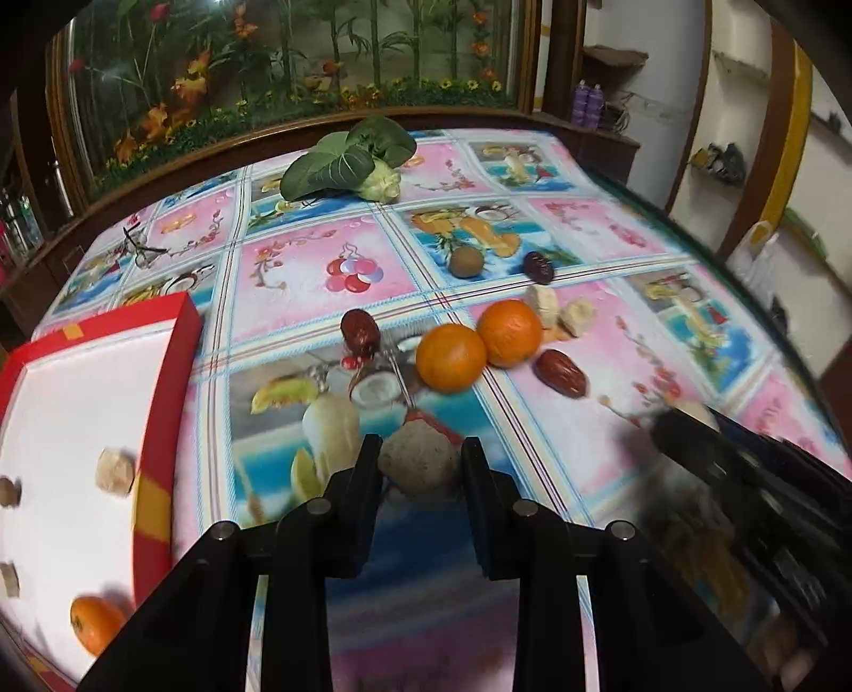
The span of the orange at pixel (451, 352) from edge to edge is 29mm.
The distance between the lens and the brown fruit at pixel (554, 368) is 147mm.
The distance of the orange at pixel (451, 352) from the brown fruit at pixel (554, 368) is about 53mm.
